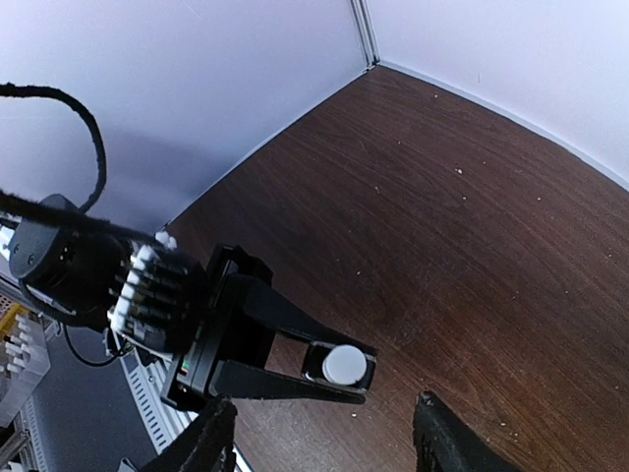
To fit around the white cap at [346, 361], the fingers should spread 2.1 cm.
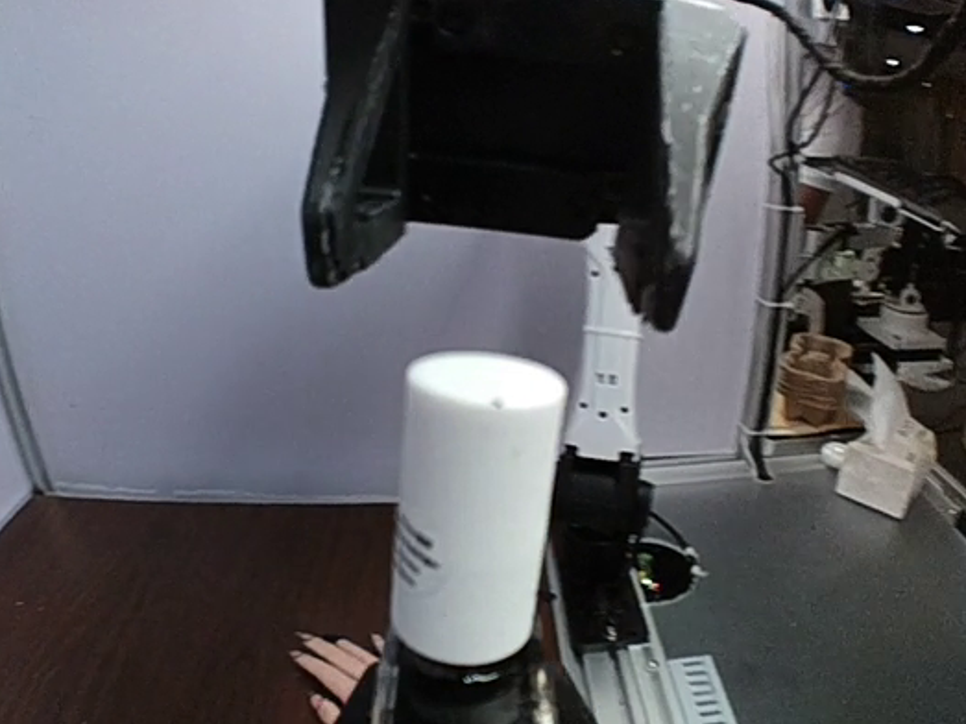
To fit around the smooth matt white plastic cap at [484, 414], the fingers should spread 1.5 cm.
